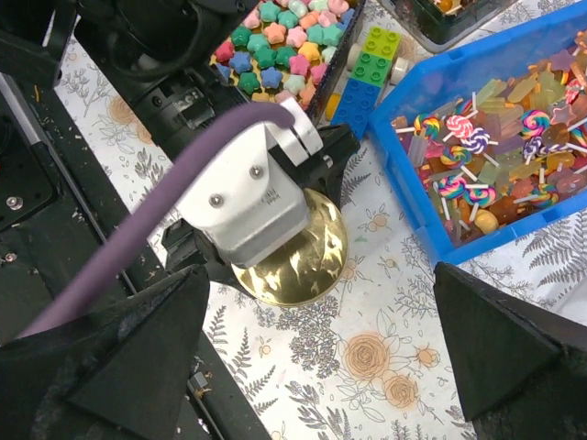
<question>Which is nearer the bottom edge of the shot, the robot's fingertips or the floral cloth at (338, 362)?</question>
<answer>The floral cloth at (338, 362) is nearer the bottom of the shot than the robot's fingertips.</answer>
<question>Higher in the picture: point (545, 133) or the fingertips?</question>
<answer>Point (545, 133) is higher in the picture.</answer>
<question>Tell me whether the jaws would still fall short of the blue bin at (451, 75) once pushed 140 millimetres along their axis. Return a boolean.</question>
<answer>True</answer>
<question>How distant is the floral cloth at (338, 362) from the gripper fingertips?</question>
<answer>It's 234 millimetres.</answer>
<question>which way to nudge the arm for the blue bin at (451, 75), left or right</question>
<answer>Looks like right.</answer>
